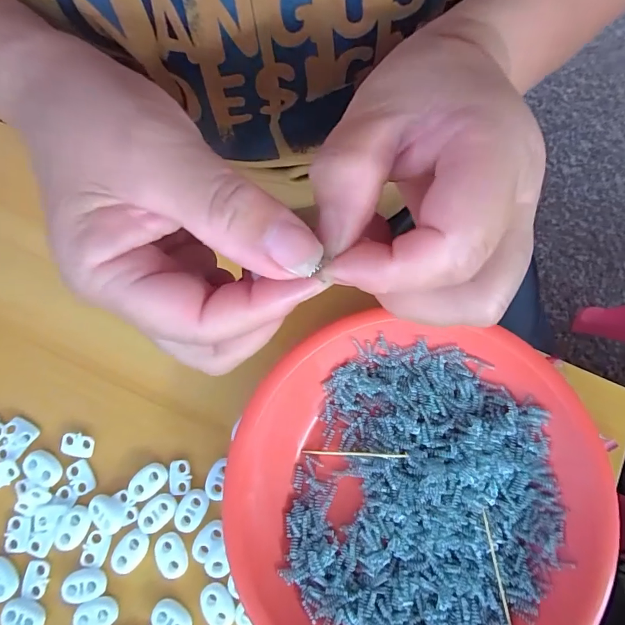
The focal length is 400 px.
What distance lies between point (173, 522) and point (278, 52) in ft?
0.810

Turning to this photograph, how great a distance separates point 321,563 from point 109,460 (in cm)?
13.2

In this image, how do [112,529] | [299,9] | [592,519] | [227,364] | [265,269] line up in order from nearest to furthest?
[265,269]
[227,364]
[299,9]
[592,519]
[112,529]

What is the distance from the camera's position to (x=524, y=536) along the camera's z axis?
0.218m

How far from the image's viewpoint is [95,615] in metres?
0.226

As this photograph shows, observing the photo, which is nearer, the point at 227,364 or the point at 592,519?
the point at 227,364

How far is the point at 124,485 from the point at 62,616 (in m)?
0.071

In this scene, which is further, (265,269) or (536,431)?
(536,431)

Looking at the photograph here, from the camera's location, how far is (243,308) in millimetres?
123

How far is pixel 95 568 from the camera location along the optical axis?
232mm

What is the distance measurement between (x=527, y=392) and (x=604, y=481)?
0.179ft

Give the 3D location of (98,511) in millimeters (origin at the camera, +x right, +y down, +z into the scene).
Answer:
(-117, 108, 232)

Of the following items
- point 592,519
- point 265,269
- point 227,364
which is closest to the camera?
point 265,269

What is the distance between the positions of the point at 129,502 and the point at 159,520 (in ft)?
0.068

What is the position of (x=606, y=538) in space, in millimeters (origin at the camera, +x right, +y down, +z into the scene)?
(146, 112, 199)

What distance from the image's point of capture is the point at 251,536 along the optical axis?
0.214 metres

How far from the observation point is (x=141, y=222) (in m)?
0.123

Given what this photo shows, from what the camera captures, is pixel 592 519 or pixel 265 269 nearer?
pixel 265 269

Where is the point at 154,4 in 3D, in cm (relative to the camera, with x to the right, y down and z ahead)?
(-6.4, -12.4, 16.0)

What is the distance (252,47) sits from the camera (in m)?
0.174

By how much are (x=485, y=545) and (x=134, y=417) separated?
0.207 m

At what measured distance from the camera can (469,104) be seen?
11.2cm

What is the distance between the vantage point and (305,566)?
8.59 inches
